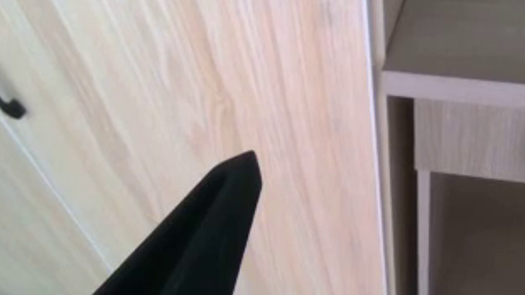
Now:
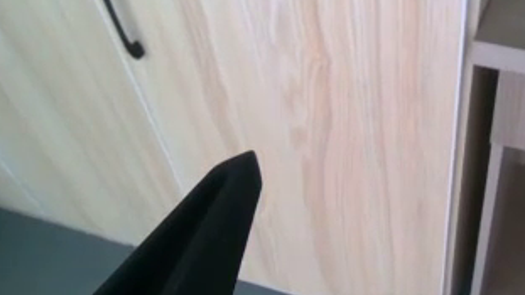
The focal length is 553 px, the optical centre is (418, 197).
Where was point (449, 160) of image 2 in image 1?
[375, 192]
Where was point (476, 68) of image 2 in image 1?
[390, 98]
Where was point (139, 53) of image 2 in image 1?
[18, 112]
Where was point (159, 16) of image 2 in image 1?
[35, 71]
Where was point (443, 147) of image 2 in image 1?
[366, 179]
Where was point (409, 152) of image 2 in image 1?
[332, 188]
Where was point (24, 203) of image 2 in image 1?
out of view
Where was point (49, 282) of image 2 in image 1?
out of view
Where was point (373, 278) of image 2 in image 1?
out of view
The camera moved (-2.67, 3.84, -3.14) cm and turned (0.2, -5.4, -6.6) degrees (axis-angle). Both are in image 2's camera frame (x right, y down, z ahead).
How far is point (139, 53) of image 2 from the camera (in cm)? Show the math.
Match in image 1: (18, 112)
Lens distortion: too large to triangulate
Estimated depth ≈ 67.2 cm
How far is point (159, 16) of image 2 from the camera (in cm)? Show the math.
Match in image 1: (35, 71)
Lens distortion: too large to triangulate
Estimated depth ≈ 63.4 cm
